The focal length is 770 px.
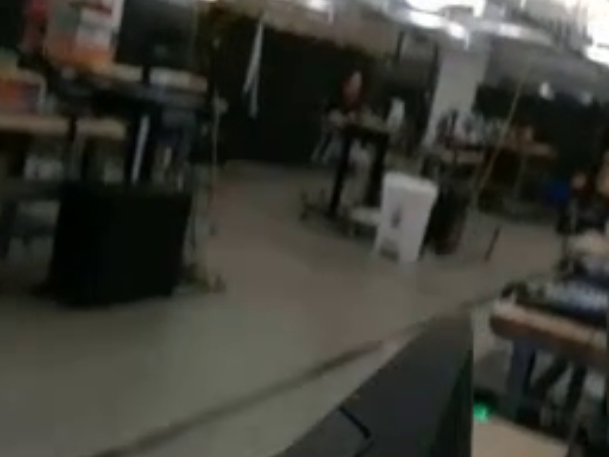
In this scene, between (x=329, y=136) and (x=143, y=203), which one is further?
(x=329, y=136)

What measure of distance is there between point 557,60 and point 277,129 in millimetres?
2184

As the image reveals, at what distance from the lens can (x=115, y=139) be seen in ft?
13.540

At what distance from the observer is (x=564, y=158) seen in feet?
17.443

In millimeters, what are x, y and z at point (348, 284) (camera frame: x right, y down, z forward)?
(301, 359, 5034)

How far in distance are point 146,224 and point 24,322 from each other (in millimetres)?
701

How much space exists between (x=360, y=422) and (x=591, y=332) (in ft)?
6.151

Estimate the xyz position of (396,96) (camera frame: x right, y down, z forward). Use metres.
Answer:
(0.717, -1.020, 5.941)

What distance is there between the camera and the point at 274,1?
5970mm

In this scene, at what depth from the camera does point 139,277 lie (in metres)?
4.046

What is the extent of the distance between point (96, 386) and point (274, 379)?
703mm

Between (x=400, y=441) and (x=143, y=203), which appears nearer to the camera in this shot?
(x=400, y=441)

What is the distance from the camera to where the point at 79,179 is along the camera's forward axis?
3.976 meters

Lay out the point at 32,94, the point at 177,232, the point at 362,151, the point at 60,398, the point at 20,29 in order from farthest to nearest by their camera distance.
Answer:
the point at 362,151
the point at 20,29
the point at 177,232
the point at 32,94
the point at 60,398

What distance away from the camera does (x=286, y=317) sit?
4.219 meters

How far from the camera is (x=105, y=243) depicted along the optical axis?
3.831 m

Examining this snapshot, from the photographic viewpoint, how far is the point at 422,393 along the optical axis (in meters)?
0.077

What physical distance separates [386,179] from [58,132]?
8.472 feet

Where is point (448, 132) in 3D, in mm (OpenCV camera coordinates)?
(1085, -725, 5710)

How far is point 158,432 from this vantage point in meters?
2.804

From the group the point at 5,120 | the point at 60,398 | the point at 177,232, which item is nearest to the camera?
the point at 60,398

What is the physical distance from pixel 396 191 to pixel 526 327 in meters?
3.841

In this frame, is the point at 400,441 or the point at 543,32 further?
the point at 543,32
